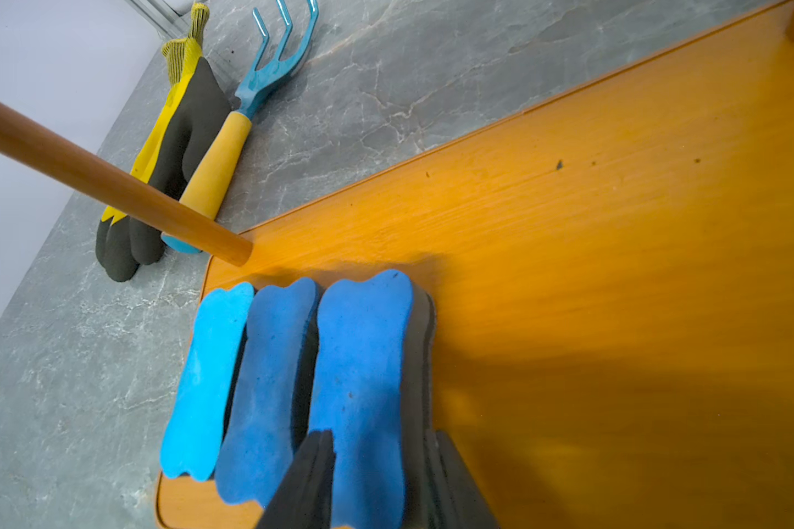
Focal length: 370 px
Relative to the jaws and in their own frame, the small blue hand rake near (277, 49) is 3.2 inches left, 3.4 inches up and 11.0 inches forward.
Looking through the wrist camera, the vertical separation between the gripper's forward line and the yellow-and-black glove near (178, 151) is 0.8 inches up.
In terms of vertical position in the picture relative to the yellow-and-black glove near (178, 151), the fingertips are further down.
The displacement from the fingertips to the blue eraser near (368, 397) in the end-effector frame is 0.1 inches left, 0.2 inches up and 0.5 inches forward.
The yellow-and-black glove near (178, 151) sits 11.1 inches from the camera.
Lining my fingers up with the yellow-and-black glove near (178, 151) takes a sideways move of 5.9 inches left.
